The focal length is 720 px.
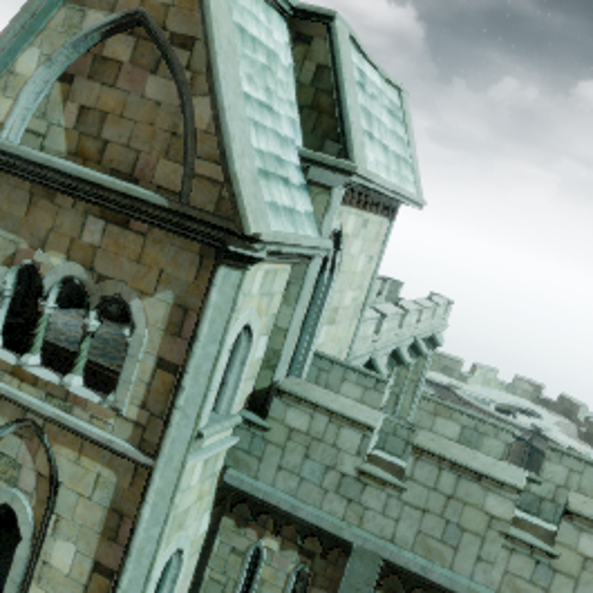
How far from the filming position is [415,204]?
19.0 m

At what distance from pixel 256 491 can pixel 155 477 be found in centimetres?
267

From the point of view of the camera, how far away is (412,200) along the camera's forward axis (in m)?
18.4

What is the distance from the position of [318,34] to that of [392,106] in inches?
180

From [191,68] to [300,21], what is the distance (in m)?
3.73

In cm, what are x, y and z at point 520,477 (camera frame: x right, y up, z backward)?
(397, -313, -1269)

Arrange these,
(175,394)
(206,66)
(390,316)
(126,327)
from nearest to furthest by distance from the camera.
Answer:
(206,66)
(175,394)
(126,327)
(390,316)

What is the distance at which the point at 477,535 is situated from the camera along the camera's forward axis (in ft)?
41.8

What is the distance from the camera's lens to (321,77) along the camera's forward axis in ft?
46.2

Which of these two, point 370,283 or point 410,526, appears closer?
point 410,526

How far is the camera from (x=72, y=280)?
12.9m

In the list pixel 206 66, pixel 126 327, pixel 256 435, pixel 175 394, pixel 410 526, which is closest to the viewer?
pixel 206 66

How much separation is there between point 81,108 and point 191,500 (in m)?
7.36

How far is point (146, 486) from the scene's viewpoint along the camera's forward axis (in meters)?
12.4

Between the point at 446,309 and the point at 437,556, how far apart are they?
2320 centimetres

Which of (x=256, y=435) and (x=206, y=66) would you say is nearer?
(x=206, y=66)

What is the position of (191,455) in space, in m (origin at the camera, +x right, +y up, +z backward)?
(-1.77, -2.68, -12.85)

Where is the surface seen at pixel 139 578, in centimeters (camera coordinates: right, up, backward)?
(-255, -461, -1257)

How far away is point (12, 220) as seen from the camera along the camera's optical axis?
13389 millimetres

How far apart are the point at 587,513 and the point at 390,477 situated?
3.40 metres

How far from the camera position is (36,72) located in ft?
41.5

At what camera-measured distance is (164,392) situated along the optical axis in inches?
484
